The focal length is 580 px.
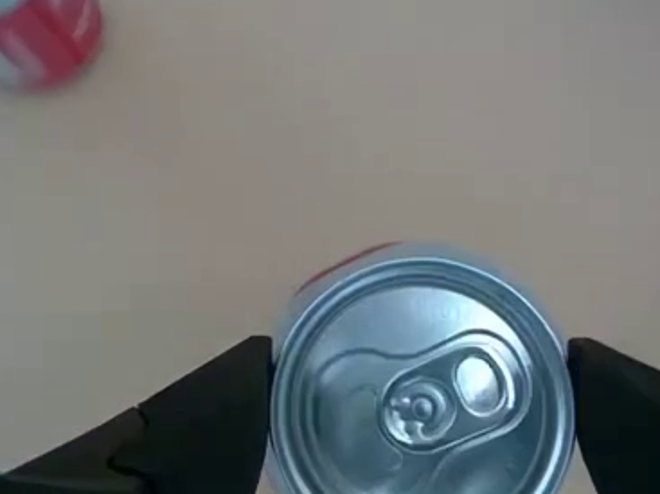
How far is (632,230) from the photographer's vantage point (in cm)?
27.9

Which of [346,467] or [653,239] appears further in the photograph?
[653,239]

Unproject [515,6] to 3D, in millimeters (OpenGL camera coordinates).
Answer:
(100, 130, -313)

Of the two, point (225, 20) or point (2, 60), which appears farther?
point (225, 20)

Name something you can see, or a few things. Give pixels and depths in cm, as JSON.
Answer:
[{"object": "silver can", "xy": [425, 408], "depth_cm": 9.4}]

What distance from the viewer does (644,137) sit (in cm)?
29.2

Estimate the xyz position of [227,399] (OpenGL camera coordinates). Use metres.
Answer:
(-0.014, -0.021, -0.080)

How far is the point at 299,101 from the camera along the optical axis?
29.9cm

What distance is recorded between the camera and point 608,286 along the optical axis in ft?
0.892

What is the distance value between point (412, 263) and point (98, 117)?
24.5 cm

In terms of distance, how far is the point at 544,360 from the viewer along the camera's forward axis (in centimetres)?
9.4

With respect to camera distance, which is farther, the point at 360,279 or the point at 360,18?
the point at 360,18

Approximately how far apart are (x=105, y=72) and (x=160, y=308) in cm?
12.5

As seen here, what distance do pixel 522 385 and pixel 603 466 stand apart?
1.7 centimetres

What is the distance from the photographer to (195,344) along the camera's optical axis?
267mm

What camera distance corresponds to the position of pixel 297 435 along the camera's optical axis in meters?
0.094

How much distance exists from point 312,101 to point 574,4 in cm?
15.4

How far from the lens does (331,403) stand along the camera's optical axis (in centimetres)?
9.5
